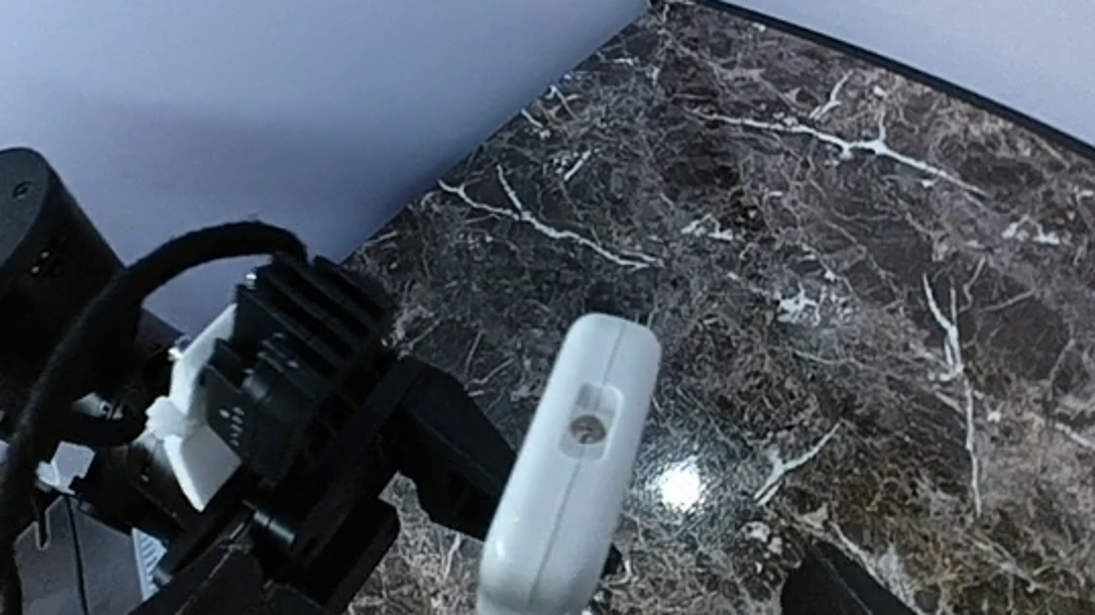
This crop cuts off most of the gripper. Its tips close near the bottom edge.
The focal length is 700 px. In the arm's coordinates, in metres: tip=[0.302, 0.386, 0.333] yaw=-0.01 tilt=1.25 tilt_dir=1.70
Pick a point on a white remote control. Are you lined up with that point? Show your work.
White remote control: pixel (558, 512)
Going straight down, the gripper lands at: (526, 588)
Gap right in the image ~ 0.008 m
Gap up in the image ~ 0.009 m
Image right, in the arm's axes = (cos(yaw), sin(yaw)) = (cos(-0.01), sin(-0.01)) = (1.000, -0.010)
Image up, in the arm's axes = (-sin(yaw), cos(yaw)) = (0.010, 1.000)
Move = gap right * image right + gap up * image up = 0.008 * (1.000, -0.010) + 0.009 * (0.010, 1.000) = (0.008, 0.009) m
New position = tip + move = (0.302, 0.386) + (0.008, 0.009) = (0.310, 0.395) m
Length of the move = sqrt(0.008**2 + 0.009**2) = 0.012 m
Lined up (within 0.02 m)? 0.012 < 0.02, so yes
